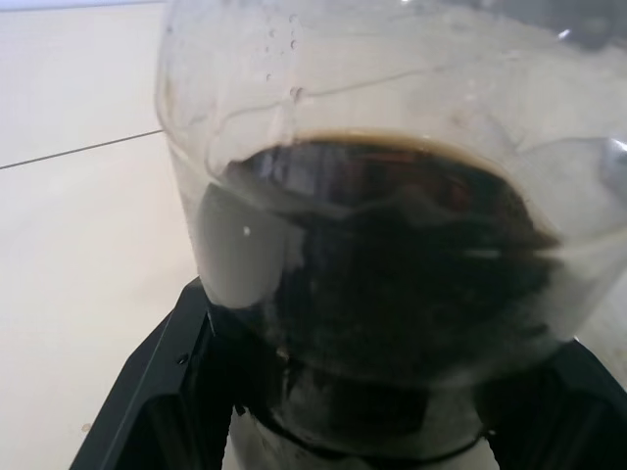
[request] Distance of the surface at (213,440) from the lens, in cm? Format: JSON
[reply] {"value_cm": 6.8}
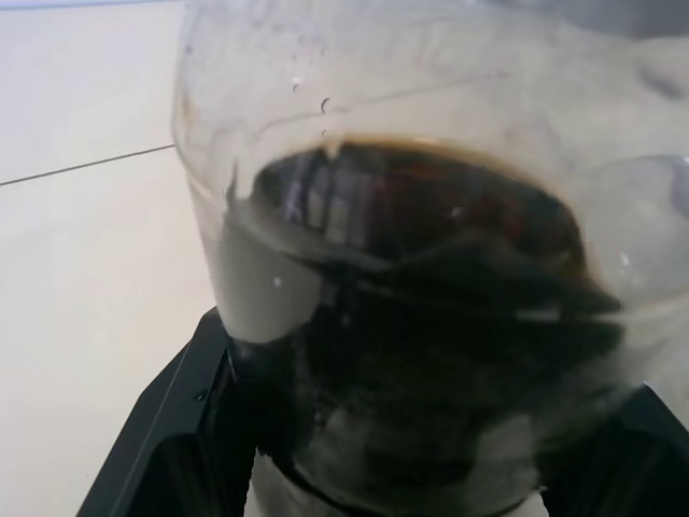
[request] Distance of the surface at (197,394) from the lens, in cm? Format: JSON
[reply] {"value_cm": 6.5}
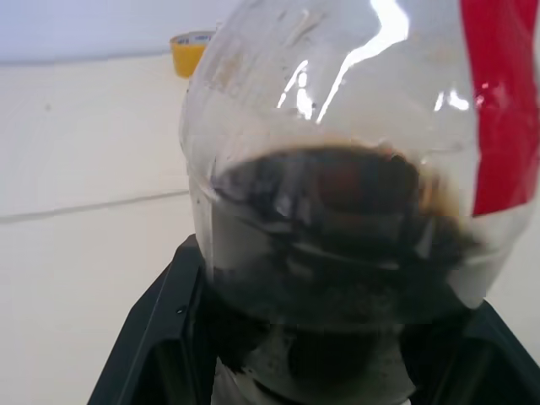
[request] Distance of the surface at (114,204) from the lens, in cm? Format: JSON
[reply] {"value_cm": 22.6}
